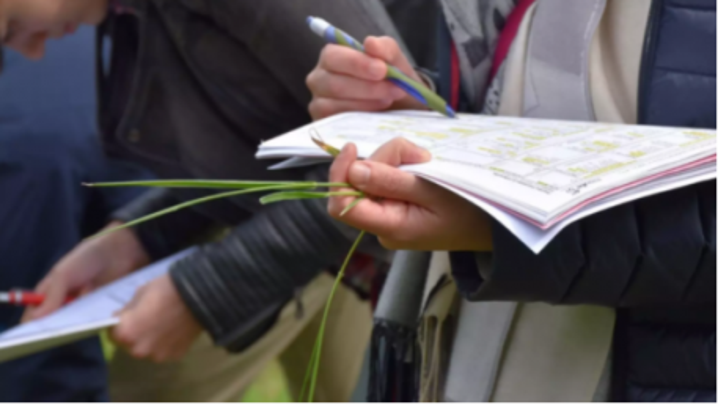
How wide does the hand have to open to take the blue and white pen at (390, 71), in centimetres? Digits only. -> 1.0
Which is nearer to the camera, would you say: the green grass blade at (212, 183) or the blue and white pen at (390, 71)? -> green grass blade
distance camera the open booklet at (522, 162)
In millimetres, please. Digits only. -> 714
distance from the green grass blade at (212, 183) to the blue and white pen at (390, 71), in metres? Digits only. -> 0.207
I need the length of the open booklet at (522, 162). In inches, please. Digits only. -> 10.5
